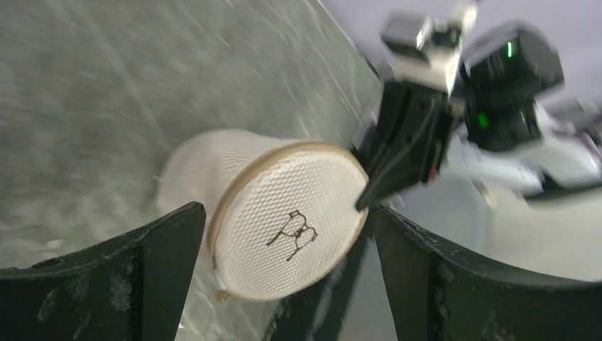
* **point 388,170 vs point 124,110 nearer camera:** Point 388,170
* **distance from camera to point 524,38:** 0.278 meters
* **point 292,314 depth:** 0.423 meters
